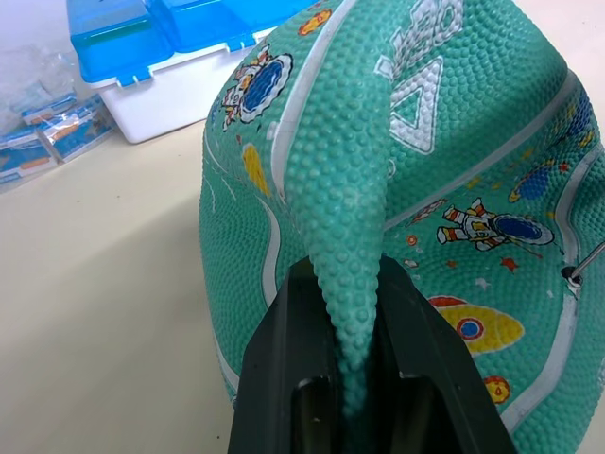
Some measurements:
Need the closer of point column 423, row 316 and point column 497, row 142 to the camera. Answer: Point column 423, row 316
What's the depth to the teal ball at column 454, row 141? Answer: 0.117 meters
Camera distance of point column 455, row 195? Answer: 0.128 meters
Distance between the teal ball at column 454, row 141 and point column 224, row 209 please Answer: 0.080 meters
Tell me the distance from the camera to point column 224, row 209. Answer: 0.132 meters
What's the distance between point column 423, row 316 and point column 346, row 269? Answer: 0.016 meters
